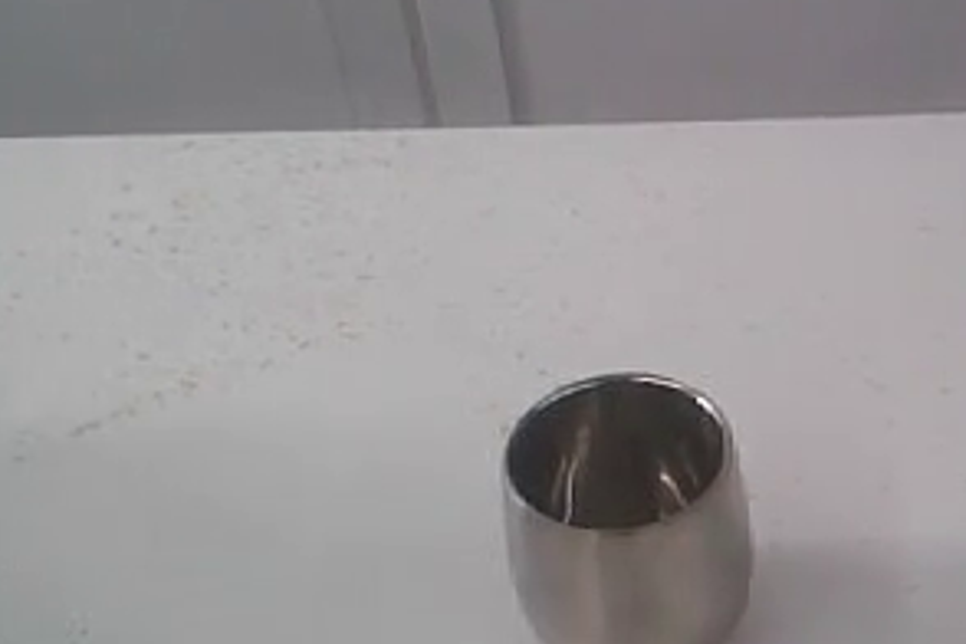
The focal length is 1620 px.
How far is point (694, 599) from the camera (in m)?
0.474
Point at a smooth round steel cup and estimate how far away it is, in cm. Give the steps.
Location: (625, 501)
Endpoints: (507, 530), (747, 530)
Apparent size = 747 − 507 = 240 px
Actual size ≈ 7.1 cm
Depth = focal length × actual size / apparent size = 1620 × 7.1 / 240 = 47.9 cm
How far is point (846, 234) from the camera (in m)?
0.656
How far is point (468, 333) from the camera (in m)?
0.633
